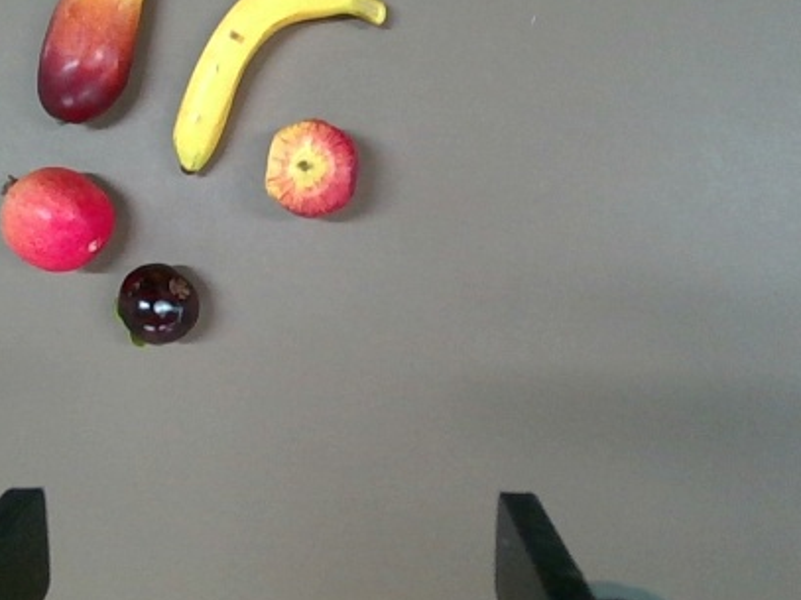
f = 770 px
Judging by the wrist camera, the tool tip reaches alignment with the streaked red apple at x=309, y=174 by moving up.
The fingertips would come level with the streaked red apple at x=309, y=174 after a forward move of 36.7 centimeters.
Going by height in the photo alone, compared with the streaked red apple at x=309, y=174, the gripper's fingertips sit lower.
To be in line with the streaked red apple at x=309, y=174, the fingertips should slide 0.3 centimeters to the right.
